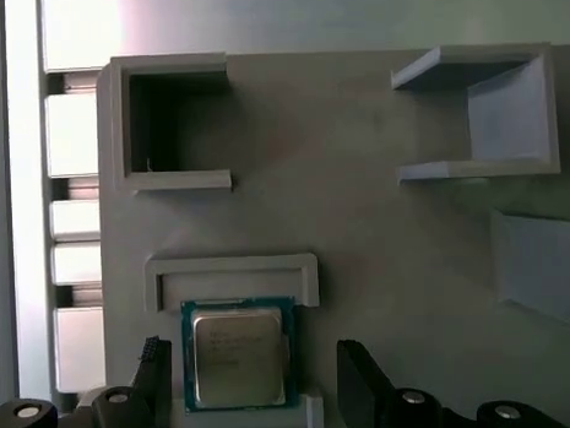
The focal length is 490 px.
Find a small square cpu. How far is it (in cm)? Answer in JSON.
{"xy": [237, 342], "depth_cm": 15.9}
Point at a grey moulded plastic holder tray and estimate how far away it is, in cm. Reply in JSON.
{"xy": [504, 81], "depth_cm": 15.2}
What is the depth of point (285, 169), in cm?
17.5
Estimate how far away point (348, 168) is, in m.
0.175
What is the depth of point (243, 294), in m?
0.164
